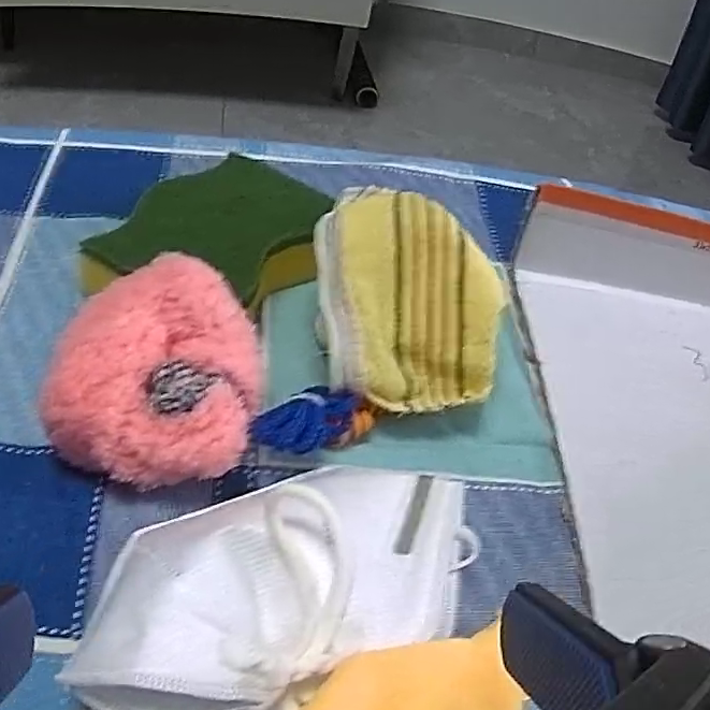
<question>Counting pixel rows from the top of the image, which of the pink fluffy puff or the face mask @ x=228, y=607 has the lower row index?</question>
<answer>the pink fluffy puff</answer>
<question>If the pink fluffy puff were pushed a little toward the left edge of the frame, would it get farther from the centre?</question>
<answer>yes</answer>
